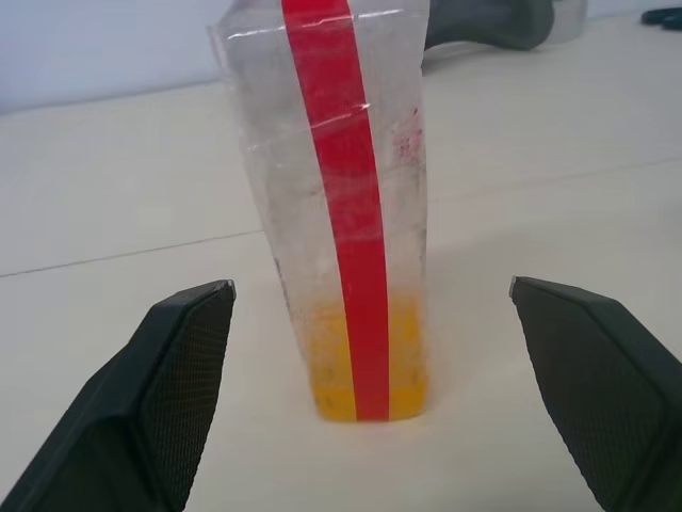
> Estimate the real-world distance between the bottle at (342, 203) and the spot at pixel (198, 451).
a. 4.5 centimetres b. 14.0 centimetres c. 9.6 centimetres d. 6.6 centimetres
d
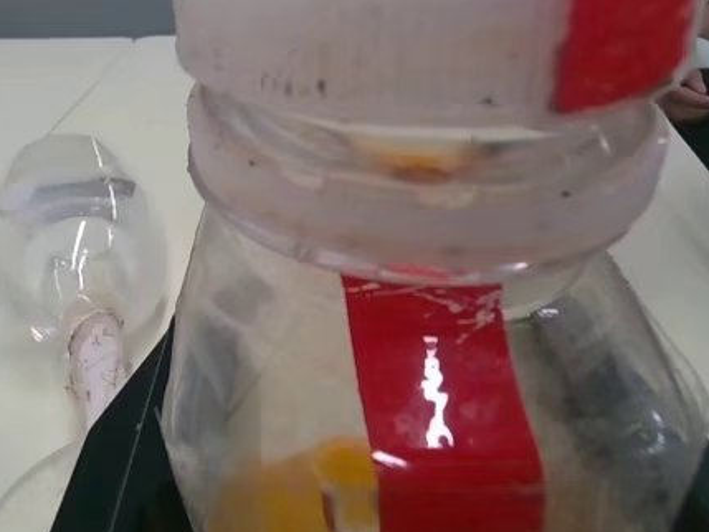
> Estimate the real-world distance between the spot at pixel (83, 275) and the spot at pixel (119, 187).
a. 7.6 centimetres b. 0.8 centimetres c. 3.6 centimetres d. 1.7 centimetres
c
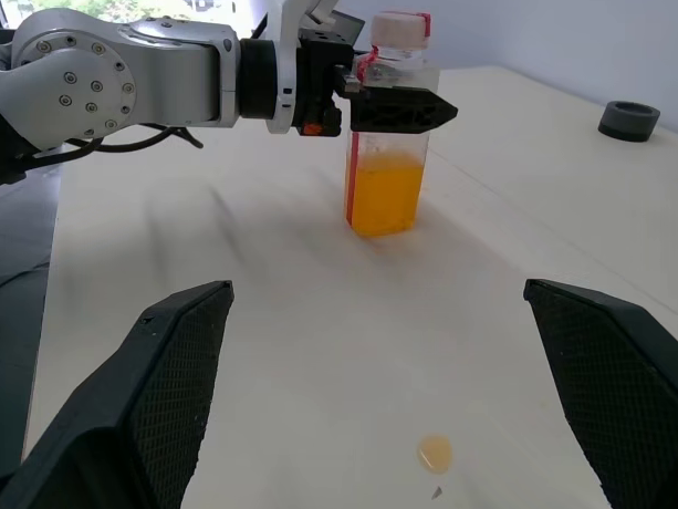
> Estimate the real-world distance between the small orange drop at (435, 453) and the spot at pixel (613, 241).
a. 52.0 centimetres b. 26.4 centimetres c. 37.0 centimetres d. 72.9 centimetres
b
